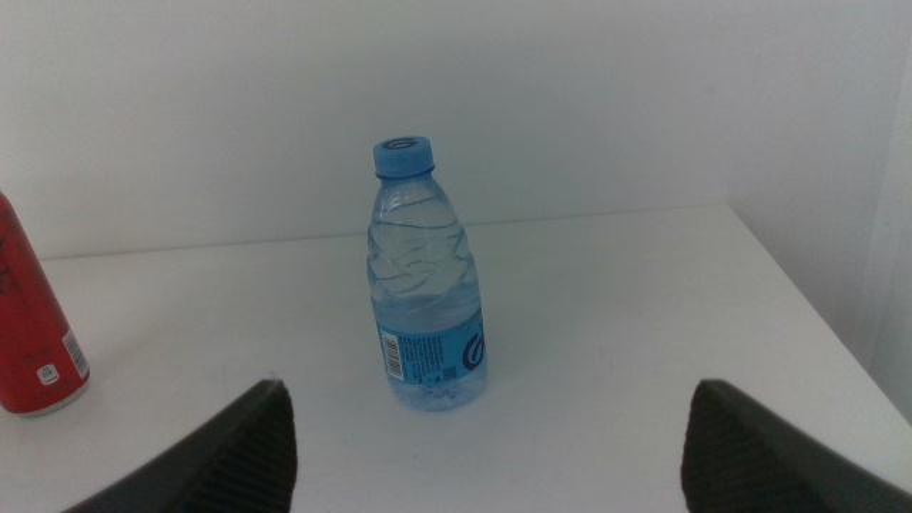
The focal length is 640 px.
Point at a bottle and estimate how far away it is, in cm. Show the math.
Location: (425, 299)
Edge pixels: (405, 137), (439, 410)
Span in pixels = sqrt((439 - 405)**2 + (410 - 137)**2) = 275 px
Physical span ~ 16.1 cm
Depth = focal length * physical span / span in pixels = 640 * 16.1 / 275 = 37.5 cm
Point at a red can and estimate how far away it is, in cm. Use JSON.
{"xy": [43, 361], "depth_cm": 43.0}
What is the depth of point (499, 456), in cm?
35.4
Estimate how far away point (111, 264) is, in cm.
66.5
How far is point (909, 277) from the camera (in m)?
0.598
